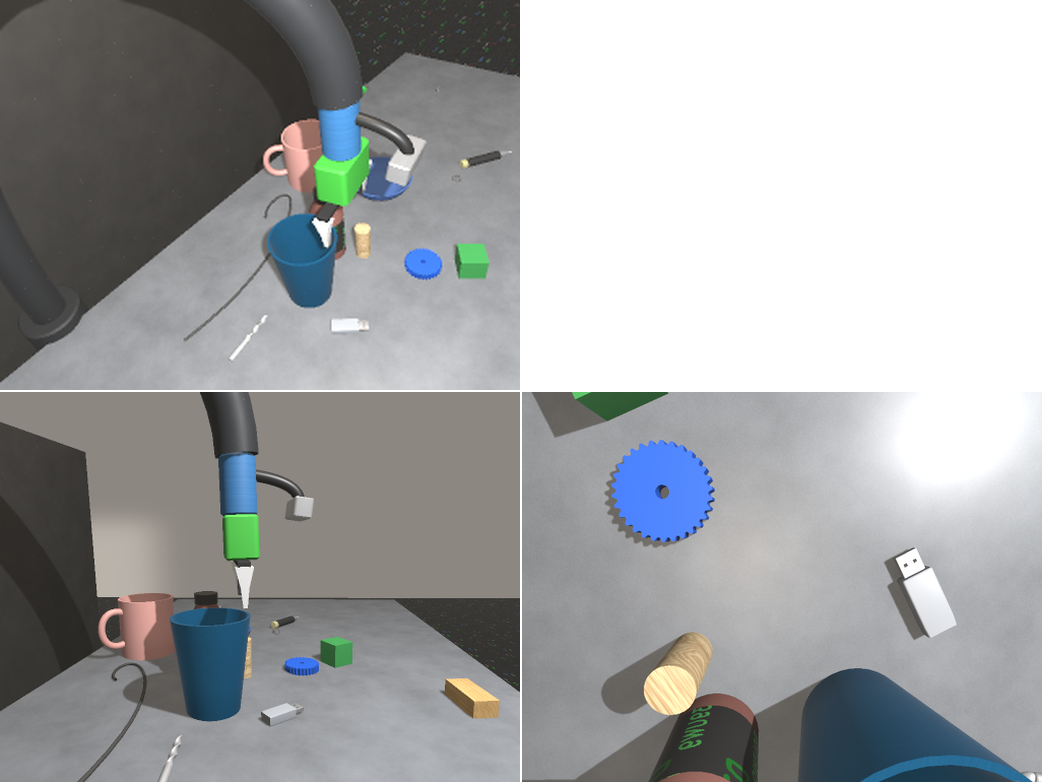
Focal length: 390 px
The nearer to the camera, of the gear located at (648,484) and the cylinder located at (679,675), is the cylinder.
Judging by eye, pixel (907,654) is 9 inches from the camera.
Of the pair the cup located at (887,737) and the USB stick located at (924,594), the one farther out is the USB stick.
Pixel (782,703) lies at roughly 9 inches from the camera.
Pixel (702,638) sits 8 inches from the camera.
The depth of pixel (697,724) is 7 inches.
The real-world distance between the USB stick located at (924,594) and the cylinder located at (679,675) is approximately 5 inches.
The estimated depth of pixel (535,694) from the camera is 8 inches.
